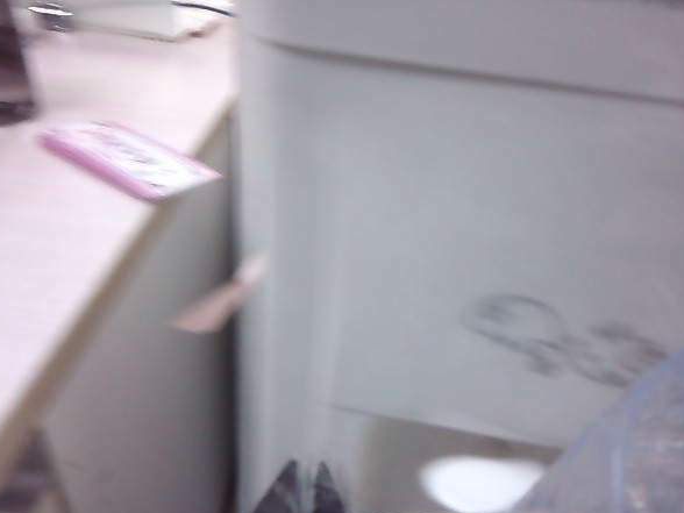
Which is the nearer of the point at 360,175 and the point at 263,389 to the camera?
the point at 360,175

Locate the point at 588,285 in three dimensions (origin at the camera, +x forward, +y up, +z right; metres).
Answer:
(0.133, -0.007, 0.062)

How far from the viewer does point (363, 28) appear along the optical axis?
0.344ft

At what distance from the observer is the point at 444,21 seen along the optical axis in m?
0.103

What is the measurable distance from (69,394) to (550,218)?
0.806ft

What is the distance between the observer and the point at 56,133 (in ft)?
1.368

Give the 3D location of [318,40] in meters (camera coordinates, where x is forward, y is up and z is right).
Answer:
(0.106, 0.043, -0.005)

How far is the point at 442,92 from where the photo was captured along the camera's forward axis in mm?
110

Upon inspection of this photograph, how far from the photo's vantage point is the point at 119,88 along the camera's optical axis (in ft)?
1.781

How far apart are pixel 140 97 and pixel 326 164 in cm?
48.0

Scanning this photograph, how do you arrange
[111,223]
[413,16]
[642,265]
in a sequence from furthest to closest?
1. [111,223]
2. [642,265]
3. [413,16]

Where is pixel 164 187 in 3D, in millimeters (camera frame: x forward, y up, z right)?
(371, 48, -123)

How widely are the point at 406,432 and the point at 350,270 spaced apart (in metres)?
0.063

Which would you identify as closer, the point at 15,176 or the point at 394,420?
the point at 394,420

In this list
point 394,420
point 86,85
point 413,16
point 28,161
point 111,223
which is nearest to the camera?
point 413,16

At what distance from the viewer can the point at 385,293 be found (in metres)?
0.138

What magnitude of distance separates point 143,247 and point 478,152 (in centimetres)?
27.4

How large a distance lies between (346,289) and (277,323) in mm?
25

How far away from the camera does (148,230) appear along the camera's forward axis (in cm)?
34.8

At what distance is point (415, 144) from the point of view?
116mm

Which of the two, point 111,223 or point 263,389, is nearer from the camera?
point 263,389

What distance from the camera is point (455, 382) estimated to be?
0.153 meters

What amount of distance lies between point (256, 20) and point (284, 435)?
124 mm
